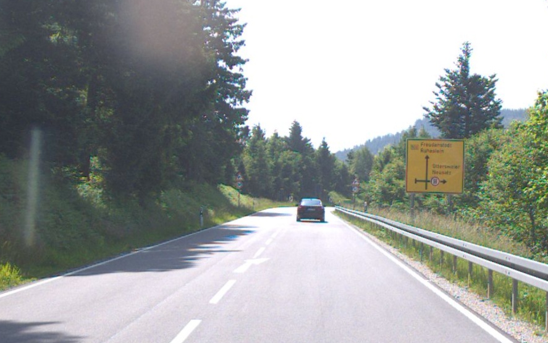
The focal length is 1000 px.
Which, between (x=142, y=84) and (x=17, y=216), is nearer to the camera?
(x=17, y=216)

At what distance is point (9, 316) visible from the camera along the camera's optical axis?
13.2 metres

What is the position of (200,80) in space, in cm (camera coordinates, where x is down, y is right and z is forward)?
(-440, -371, 5101)

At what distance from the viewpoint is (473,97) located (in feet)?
233

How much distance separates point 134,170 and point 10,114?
386 inches

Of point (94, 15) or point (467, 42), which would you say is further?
point (467, 42)

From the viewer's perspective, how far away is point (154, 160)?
49859mm

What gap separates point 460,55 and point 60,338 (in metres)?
65.1

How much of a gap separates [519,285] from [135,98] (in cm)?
3262

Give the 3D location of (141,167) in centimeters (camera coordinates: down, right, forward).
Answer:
(-20, -646, 4941)

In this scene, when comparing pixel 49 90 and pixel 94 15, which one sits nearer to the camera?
pixel 94 15

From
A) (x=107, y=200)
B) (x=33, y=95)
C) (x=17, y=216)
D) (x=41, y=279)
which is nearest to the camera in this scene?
(x=41, y=279)

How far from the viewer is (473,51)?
72.8 m

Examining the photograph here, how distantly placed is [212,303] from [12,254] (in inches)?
427

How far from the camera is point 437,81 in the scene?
7407 cm

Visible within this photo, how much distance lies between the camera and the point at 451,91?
71.5m

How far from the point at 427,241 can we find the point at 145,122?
24.3 meters

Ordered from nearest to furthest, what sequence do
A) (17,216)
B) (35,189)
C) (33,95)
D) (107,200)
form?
(17,216), (35,189), (33,95), (107,200)

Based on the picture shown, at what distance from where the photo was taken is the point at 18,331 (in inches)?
461

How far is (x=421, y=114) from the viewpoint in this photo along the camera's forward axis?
7358 centimetres

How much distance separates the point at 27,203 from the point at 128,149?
50.3 ft

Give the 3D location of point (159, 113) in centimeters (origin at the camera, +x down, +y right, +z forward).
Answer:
(-265, -547, 4847)

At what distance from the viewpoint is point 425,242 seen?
26008mm
